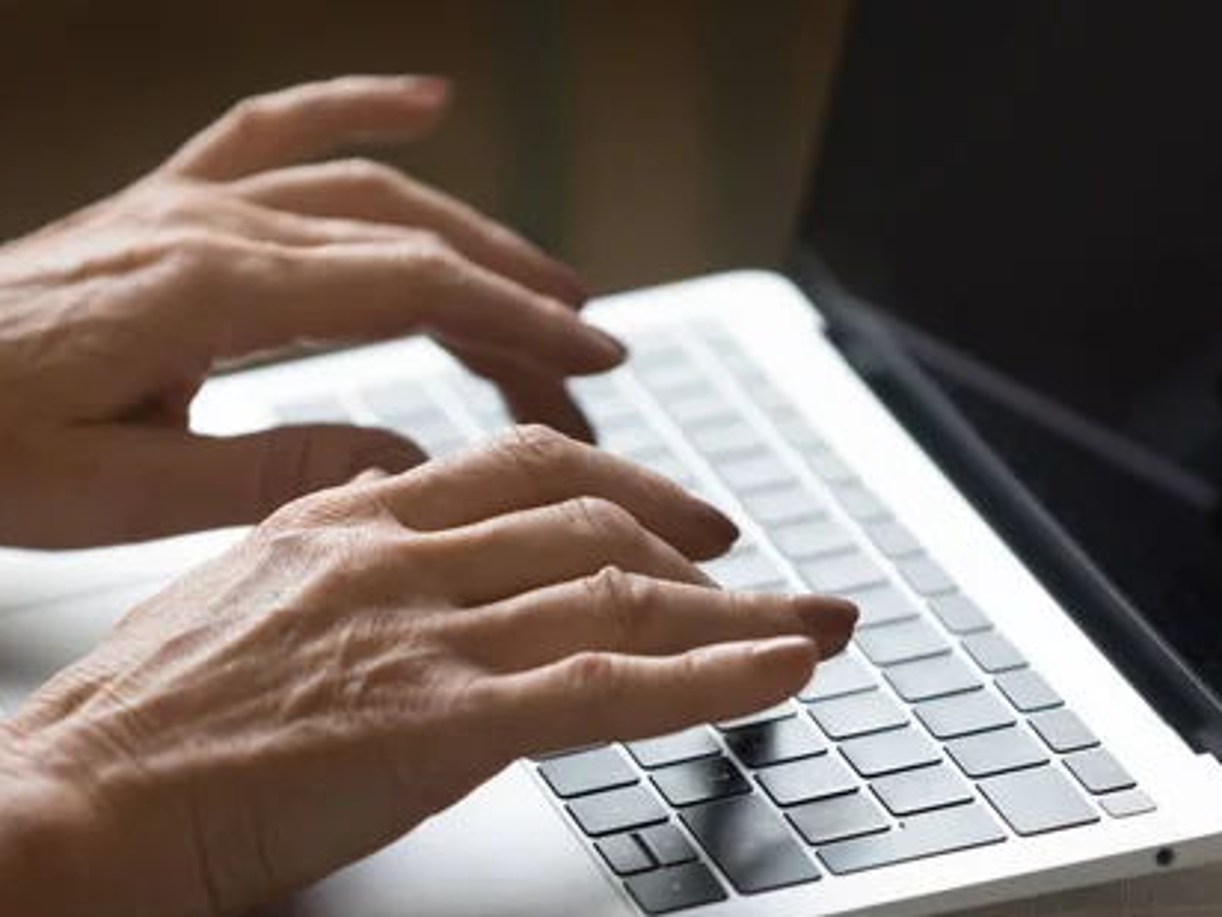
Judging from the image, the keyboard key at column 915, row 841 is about 4 cm long.
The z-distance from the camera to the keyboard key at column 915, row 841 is 92 cm.
